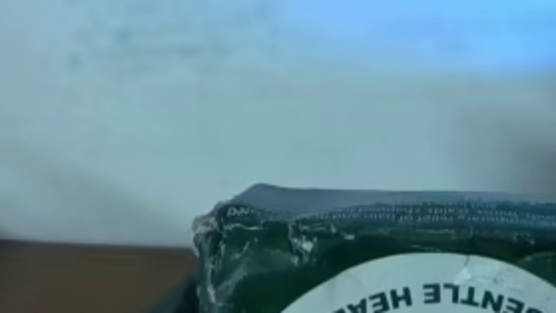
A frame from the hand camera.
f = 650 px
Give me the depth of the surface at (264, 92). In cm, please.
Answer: 26.3
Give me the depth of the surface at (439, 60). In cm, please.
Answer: 21.6
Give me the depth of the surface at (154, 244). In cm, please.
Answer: 41.1
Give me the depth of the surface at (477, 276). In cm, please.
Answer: 7.3
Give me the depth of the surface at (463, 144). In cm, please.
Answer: 24.2
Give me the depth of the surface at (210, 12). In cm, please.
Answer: 23.9
